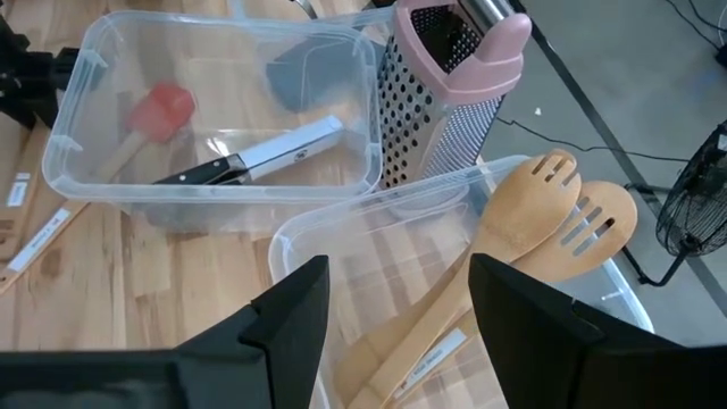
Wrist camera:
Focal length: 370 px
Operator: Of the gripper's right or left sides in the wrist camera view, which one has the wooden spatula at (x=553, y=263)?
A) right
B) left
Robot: A
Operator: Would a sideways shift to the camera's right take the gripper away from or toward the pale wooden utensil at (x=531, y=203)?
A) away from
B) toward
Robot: B
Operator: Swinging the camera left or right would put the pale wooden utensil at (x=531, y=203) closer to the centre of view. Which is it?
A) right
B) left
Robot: A
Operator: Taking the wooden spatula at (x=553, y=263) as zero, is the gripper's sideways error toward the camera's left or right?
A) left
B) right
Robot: A
